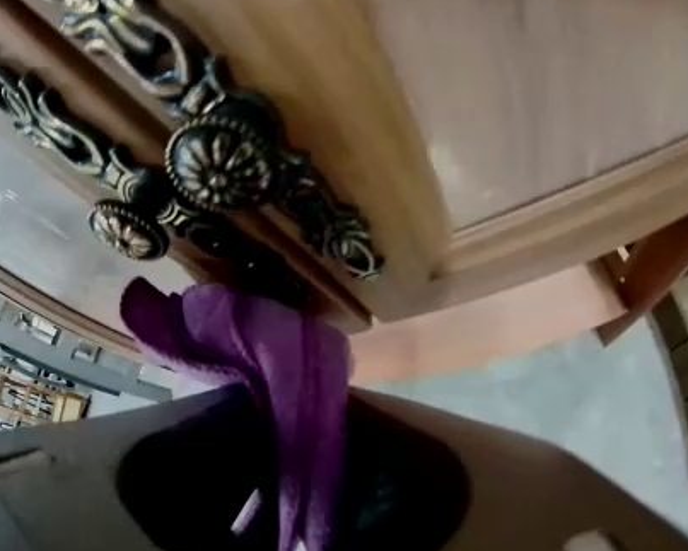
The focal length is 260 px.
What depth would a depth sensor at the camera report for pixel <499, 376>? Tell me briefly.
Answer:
Maybe 18.6 inches.
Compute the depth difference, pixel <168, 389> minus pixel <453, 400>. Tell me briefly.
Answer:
12.4 inches more distance.
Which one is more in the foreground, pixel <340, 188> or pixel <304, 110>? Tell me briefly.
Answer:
I'd say pixel <304, 110>.
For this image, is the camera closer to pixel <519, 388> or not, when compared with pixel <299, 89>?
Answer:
No
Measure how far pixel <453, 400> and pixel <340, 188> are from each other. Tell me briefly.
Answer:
21.3 inches or so.
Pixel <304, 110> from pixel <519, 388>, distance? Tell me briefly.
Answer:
I get 22.8 inches.
